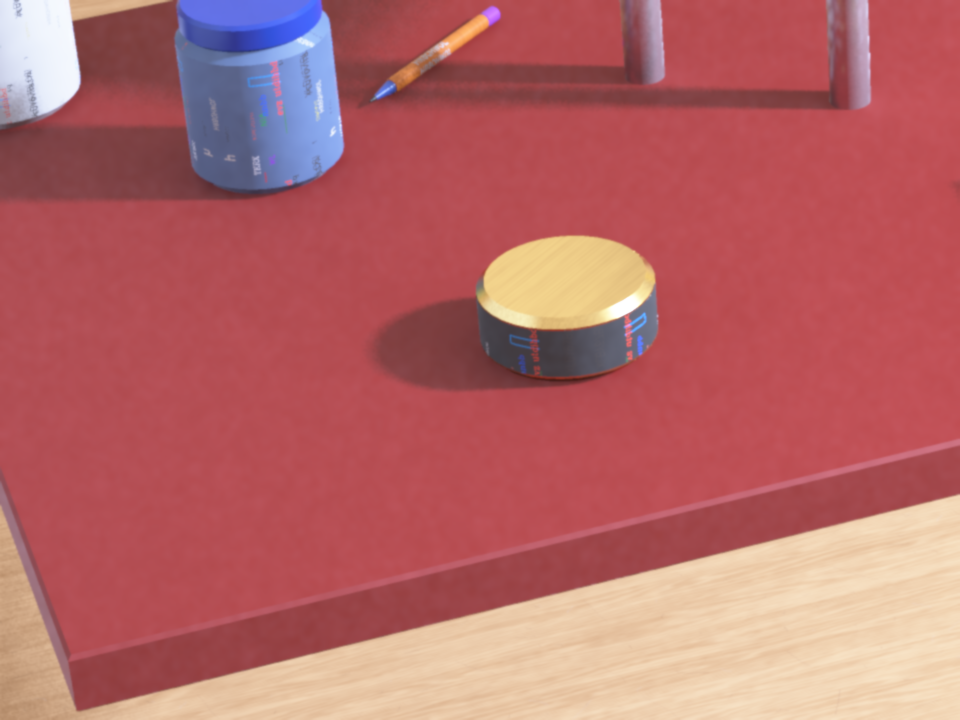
Q: Give the depth of the can near (567,308) relative to the camera. A rough figure will do.
A: 1.7 m
Q: For this image, is the pen near (438,53) less than 3 m away from the camera?
A: yep
Q: distance from camera to the jar near (258,92)? A rough figure will do.
A: 1.9 m
Q: Which has the larger distance to the camera, pixel (28,645) or pixel (830,76)?
A: pixel (28,645)
